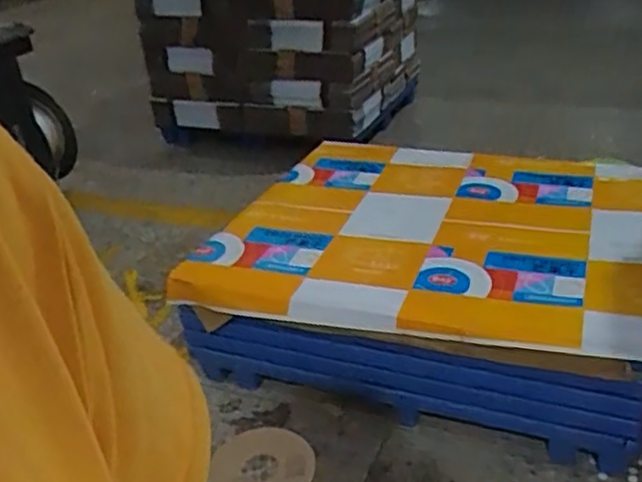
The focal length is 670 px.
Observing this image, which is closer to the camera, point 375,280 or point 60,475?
point 60,475

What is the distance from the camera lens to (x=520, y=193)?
2.017 m

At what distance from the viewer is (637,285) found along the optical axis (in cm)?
144.0

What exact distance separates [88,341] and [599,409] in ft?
4.591

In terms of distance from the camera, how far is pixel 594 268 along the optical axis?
1.597 meters

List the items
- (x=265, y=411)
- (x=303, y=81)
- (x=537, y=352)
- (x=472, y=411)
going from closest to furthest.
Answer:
(x=537, y=352) < (x=472, y=411) < (x=265, y=411) < (x=303, y=81)

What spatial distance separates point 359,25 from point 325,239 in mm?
1177

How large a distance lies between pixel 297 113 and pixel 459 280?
5.046 ft

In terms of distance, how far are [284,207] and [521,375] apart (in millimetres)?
974

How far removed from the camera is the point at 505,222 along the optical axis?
1.792 m

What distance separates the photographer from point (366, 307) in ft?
5.119

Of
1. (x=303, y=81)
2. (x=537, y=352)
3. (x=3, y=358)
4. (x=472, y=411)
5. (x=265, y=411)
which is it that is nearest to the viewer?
(x=3, y=358)

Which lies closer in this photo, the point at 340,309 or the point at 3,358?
the point at 3,358

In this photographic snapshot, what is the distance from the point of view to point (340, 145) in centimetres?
231.3

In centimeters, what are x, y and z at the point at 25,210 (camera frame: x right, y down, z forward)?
(-7.0, -0.7, 16.4)

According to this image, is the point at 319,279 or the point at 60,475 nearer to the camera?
the point at 60,475

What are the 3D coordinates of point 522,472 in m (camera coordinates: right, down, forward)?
(0.462, 0.529, 1.519)

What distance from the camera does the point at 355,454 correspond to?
1.630m

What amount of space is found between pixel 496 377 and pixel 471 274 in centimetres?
25.1

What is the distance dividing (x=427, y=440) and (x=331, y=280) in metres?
0.454

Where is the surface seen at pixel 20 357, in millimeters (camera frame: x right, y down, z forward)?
(-65, 25, 151)

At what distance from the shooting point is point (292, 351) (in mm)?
1694

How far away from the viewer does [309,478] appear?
1.330 m
